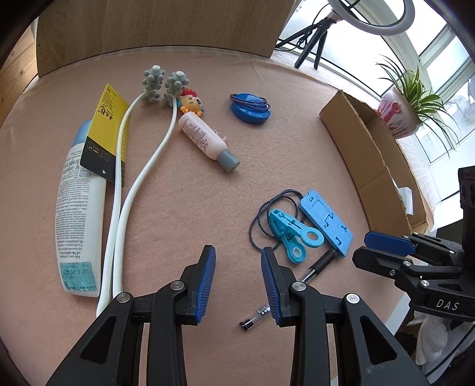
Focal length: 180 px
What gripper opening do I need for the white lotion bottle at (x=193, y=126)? 2.0 centimetres
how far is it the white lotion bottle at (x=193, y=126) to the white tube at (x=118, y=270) 13.4 centimetres
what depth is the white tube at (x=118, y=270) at 9.8 centimetres
